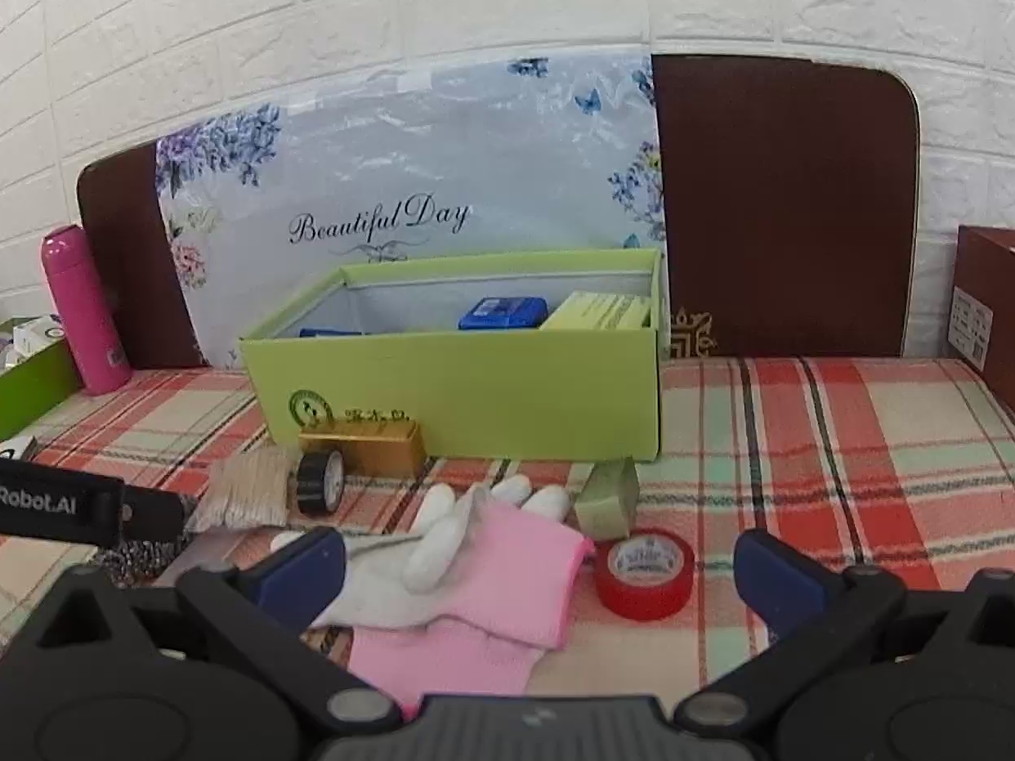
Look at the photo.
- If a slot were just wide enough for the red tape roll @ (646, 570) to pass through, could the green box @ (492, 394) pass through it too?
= no
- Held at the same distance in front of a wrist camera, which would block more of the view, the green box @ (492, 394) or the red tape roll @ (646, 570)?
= the green box
